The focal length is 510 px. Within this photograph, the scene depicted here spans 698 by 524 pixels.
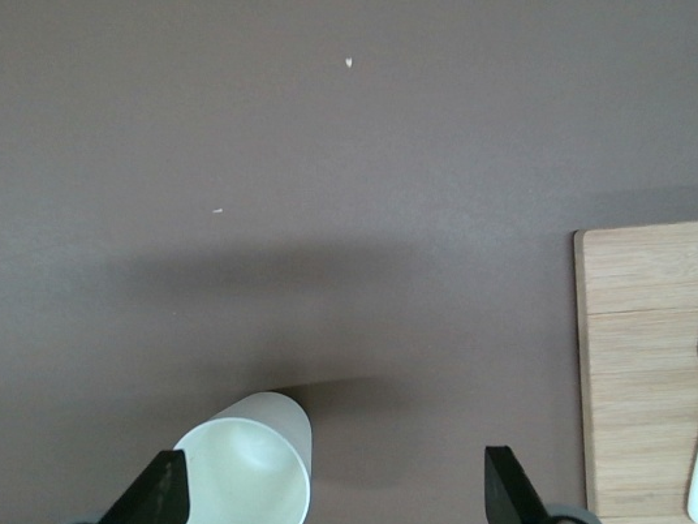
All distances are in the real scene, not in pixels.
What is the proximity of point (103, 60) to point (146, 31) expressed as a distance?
0.034 m

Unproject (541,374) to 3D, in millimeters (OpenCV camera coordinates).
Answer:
(125, 73, 321)

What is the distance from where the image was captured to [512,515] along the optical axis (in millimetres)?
115

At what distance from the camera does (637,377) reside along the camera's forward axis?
30.1 cm

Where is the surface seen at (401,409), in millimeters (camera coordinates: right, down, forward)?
(35, 97, 328)

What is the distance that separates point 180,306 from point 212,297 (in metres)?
0.023

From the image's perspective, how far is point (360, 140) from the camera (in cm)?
32.5

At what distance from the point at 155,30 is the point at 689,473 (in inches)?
17.35

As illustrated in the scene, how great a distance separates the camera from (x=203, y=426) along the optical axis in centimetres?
25.4

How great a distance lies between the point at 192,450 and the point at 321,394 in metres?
0.088

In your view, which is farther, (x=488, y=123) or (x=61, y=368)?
(x=61, y=368)

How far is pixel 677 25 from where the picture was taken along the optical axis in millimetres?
311

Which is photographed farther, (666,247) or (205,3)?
(205,3)

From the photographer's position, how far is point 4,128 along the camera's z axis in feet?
1.116

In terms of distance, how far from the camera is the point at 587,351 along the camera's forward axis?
0.996 ft

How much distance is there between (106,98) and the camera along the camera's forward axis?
335 millimetres
